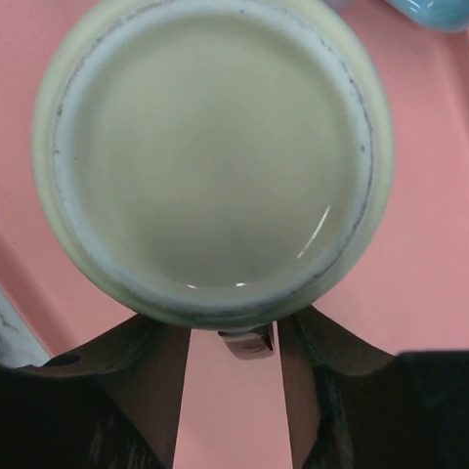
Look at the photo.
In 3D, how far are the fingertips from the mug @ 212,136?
7.9 cm

